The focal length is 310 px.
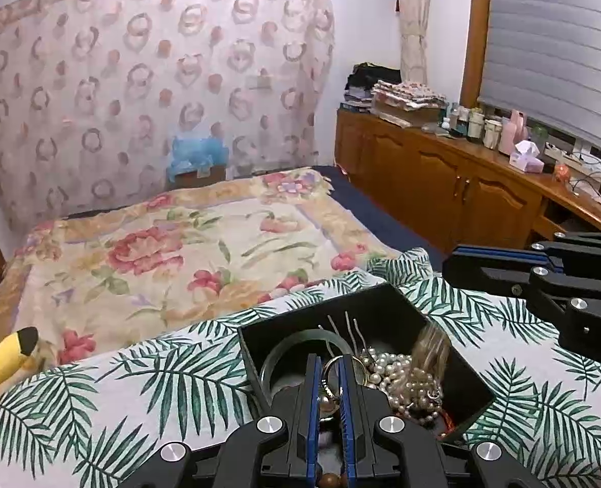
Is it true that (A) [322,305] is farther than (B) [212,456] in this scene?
Yes

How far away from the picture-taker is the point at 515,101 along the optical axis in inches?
50.85

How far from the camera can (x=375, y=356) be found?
22.7cm

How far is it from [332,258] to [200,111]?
4.654 feet

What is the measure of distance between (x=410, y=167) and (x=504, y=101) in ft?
2.37

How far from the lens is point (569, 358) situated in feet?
0.74

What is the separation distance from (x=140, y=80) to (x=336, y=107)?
1327 mm

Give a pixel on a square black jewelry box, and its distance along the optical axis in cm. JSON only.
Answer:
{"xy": [384, 304], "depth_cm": 24.4}

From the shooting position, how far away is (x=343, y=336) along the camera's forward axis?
0.24 m

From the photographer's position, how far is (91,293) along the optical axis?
72.7 centimetres

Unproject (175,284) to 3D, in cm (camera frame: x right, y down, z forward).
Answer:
(-32.7, 9.6, 76.3)

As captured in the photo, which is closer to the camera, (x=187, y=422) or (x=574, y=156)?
(x=187, y=422)

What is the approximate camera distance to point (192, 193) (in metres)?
1.24

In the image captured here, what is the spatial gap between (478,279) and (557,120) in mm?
1676

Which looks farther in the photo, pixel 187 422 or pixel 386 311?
pixel 386 311

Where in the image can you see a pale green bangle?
(302, 338)

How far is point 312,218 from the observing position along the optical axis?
42.78 inches

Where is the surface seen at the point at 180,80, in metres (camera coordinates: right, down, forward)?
(-0.721, -0.988, 1.587)

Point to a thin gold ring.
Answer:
[331, 380]

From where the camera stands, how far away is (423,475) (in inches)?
2.02
